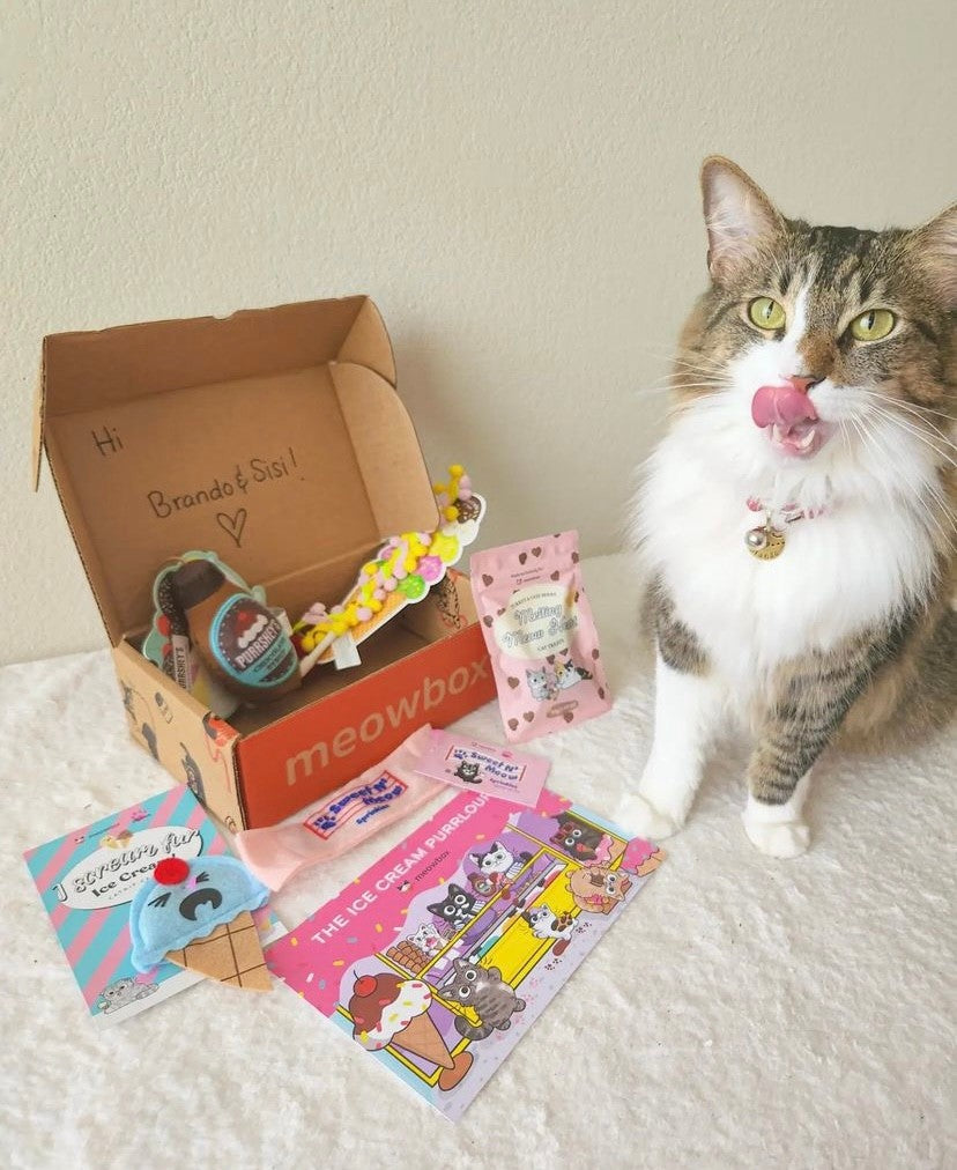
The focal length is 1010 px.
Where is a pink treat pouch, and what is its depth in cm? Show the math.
Position in the image: (540, 636)
Endpoints: (522, 542), (556, 728)
Size in the image = sqrt((556 - 522)**2 + (728 - 542)**2) = 189 px
Real size ~ 12.4 cm
Depth = focal length * real size / size in the image = 1010 * 12.4 / 189 = 66.3 cm
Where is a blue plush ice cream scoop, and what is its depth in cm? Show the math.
Position in the image: (188, 904)
Endpoints: (132, 937), (249, 871)
Size in the image = sqrt((249 - 132)**2 + (937 - 871)**2) = 134 px
Real size ~ 7.0 cm
Depth = focal length * real size / size in the image = 1010 * 7.0 / 134 = 52.8 cm
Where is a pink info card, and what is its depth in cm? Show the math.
Position in the image: (484, 768)
Endpoints: (424, 753), (544, 783)
Size in the image = sqrt((544 - 424)**2 + (783 - 753)**2) = 124 px
Real size ~ 7.6 cm
Depth = focal length * real size / size in the image = 1010 * 7.6 / 124 = 61.9 cm
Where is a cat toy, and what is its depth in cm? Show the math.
Position in the image: (395, 574)
Endpoints: (299, 663), (480, 496)
Size in the image = sqrt((480 - 299)**2 + (663 - 496)**2) = 246 px
Real size ~ 16.8 cm
Depth = focal length * real size / size in the image = 1010 * 16.8 / 246 = 69.0 cm
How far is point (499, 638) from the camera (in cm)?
64.8
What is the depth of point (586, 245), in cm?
74.1
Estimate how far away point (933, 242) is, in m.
0.476
